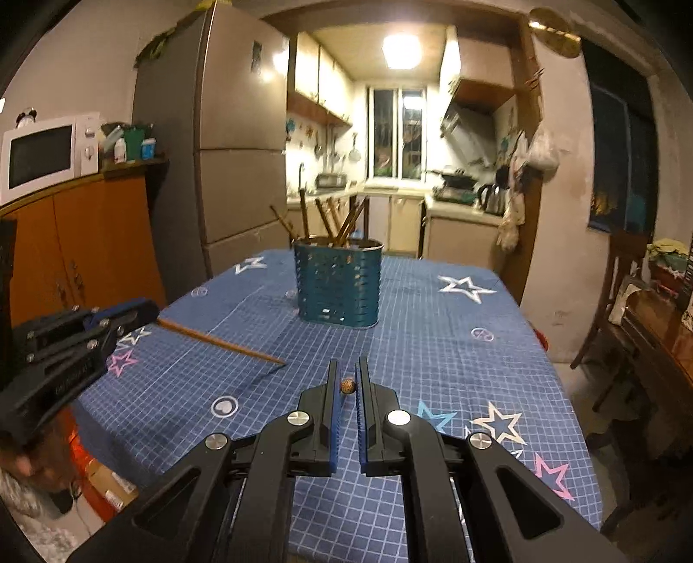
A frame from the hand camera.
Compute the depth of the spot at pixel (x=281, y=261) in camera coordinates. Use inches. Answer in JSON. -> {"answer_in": 32.0}
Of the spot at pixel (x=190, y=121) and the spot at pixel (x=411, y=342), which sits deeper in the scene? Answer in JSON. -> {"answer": "spot at pixel (x=190, y=121)"}
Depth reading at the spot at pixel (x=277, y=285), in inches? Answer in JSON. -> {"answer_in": 24.9}
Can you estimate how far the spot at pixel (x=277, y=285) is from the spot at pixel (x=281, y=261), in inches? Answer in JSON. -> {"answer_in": 7.8}
